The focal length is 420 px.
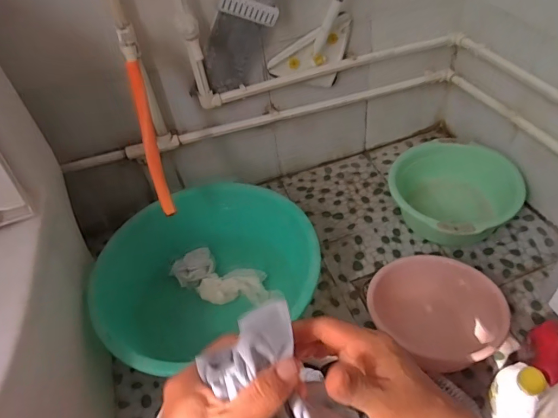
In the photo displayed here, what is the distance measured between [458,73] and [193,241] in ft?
2.684

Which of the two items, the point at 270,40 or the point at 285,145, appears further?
the point at 285,145

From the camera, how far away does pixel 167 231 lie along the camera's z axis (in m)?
1.020

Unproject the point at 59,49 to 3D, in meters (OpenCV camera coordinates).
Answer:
(-0.477, -0.350, 0.947)

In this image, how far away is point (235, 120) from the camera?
1.069m

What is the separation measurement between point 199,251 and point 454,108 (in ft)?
2.649

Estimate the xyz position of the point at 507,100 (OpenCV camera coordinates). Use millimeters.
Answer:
(556, -265, 993)

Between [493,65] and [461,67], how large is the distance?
10.4cm

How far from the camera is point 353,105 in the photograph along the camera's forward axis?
1.146 meters

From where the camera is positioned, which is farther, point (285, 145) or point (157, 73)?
point (285, 145)

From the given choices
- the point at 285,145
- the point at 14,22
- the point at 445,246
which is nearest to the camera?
the point at 14,22

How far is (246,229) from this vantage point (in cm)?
98.9

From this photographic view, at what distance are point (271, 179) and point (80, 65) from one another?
0.547 m

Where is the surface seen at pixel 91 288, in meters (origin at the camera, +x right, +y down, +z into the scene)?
(-0.351, 0.149, 0.824)

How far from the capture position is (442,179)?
40.20 inches

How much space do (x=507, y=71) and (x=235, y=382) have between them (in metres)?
0.986

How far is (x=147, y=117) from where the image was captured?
2.741ft

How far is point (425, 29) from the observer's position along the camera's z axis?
3.345 ft

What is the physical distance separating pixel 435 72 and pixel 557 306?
0.794m

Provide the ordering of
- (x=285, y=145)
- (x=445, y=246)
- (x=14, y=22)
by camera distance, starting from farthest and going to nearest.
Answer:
(x=285, y=145), (x=445, y=246), (x=14, y=22)

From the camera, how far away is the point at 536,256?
954mm

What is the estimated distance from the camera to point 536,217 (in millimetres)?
1016
